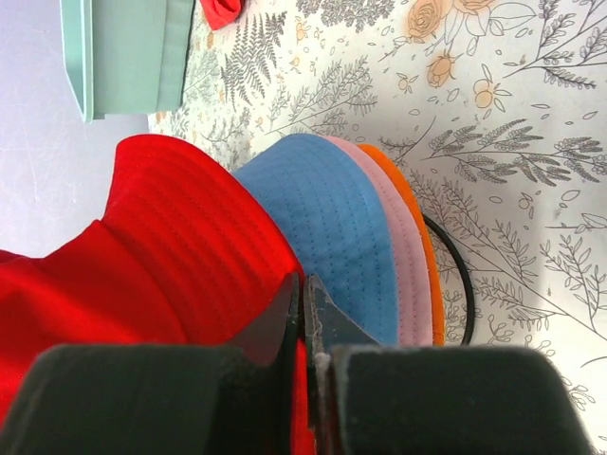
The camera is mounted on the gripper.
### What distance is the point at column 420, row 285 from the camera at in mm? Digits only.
159

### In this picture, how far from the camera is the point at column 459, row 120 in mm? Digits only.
238

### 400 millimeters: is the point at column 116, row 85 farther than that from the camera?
Yes

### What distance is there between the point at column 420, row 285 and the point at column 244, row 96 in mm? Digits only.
371

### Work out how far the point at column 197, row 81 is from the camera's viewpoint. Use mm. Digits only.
558

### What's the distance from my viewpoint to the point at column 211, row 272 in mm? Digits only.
156

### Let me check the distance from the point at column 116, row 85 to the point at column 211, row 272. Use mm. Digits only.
496

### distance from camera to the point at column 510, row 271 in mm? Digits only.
225

